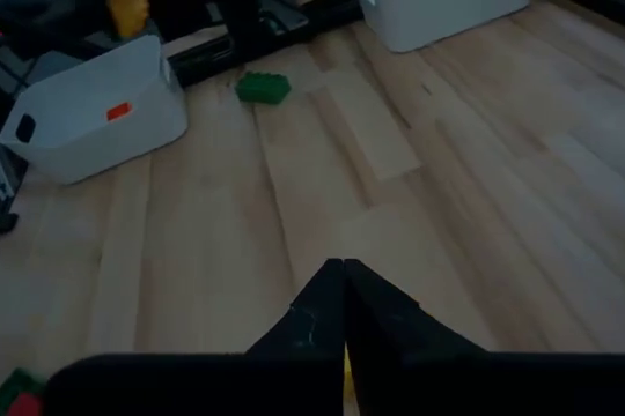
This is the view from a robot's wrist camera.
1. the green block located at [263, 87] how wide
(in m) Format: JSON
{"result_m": 0.037}
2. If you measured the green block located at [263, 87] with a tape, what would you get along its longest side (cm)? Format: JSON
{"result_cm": 6.8}
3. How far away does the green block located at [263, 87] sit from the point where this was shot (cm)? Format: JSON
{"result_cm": 45.7}
